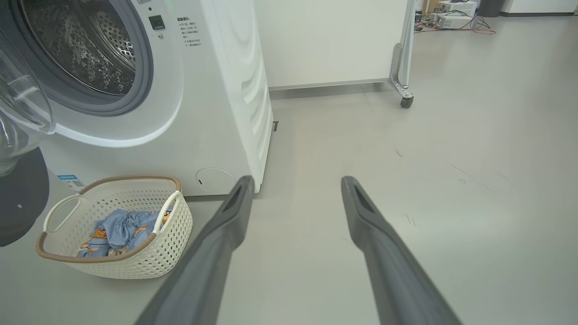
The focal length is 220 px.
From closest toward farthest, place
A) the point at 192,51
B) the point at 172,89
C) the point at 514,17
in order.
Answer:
the point at 192,51 → the point at 172,89 → the point at 514,17

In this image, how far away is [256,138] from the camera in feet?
2.131

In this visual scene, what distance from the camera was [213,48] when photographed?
1.273 ft

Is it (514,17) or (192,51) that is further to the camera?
(514,17)

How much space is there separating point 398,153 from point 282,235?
1.595 feet

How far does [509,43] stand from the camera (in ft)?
4.800

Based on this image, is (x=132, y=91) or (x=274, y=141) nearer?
(x=132, y=91)

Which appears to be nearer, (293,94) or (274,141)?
(274,141)

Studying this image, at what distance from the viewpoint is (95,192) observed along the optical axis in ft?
1.881

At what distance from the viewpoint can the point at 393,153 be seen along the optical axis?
2.462ft

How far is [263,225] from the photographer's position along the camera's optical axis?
1.934ft

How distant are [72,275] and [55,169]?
29.8 cm

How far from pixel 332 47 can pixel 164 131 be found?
31.33 inches

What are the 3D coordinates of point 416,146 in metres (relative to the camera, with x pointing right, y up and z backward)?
(0.448, 0.109, -0.760)

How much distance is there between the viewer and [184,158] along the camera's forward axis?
0.551 meters

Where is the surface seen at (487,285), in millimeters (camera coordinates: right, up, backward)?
(399, -217, -420)

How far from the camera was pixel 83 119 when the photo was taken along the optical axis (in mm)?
510

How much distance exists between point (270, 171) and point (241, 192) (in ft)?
2.167

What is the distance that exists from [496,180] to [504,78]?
2.820 ft

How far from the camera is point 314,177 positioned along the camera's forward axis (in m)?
0.706

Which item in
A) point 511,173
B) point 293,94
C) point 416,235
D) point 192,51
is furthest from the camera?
point 293,94

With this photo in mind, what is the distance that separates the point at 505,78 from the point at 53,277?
1956 mm

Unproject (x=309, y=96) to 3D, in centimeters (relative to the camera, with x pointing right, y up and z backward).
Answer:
(11.2, 42.3, -114.6)
